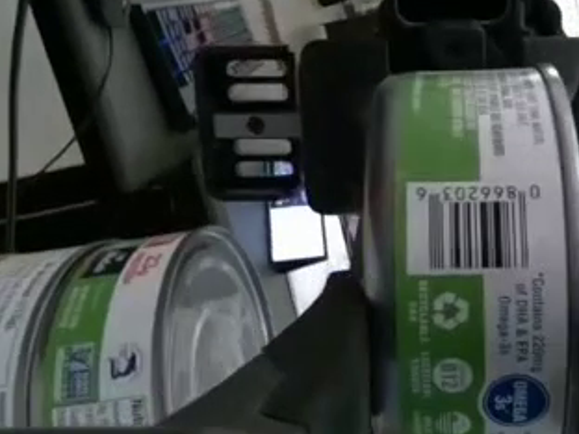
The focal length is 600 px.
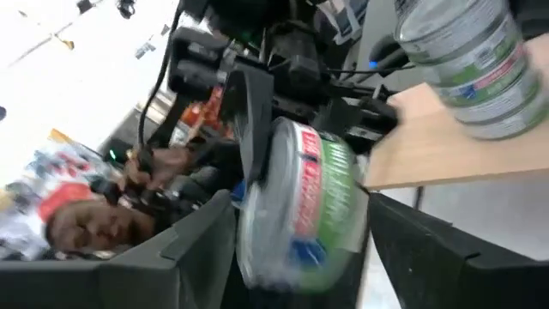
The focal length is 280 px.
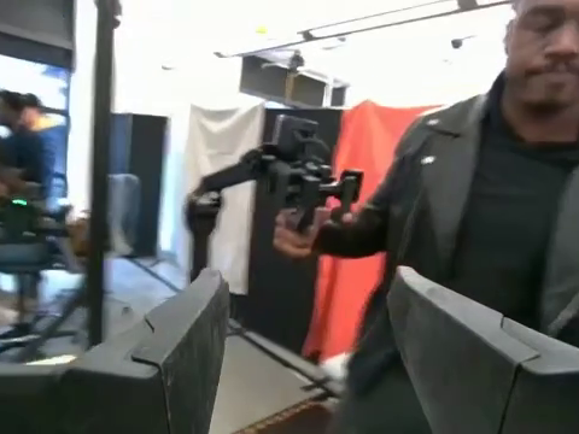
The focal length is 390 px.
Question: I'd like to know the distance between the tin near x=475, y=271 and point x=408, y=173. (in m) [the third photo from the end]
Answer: 0.018

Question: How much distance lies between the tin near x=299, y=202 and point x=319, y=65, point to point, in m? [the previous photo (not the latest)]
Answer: 0.128

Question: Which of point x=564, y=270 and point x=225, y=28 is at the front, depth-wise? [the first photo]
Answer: point x=564, y=270

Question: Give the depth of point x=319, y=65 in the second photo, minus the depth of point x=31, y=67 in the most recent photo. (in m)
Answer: -3.546

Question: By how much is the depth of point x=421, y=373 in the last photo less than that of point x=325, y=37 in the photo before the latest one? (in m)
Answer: 0.163

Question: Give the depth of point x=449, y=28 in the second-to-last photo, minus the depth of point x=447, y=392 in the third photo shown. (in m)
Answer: 0.159

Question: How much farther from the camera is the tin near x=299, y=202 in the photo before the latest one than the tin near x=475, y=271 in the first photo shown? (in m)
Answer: 0.049

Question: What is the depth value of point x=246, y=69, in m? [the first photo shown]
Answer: 0.230

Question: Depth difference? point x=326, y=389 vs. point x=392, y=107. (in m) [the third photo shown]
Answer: 0.446

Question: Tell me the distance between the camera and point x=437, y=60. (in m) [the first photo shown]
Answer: 0.207

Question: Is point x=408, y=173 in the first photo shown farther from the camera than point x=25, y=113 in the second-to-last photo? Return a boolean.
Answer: False

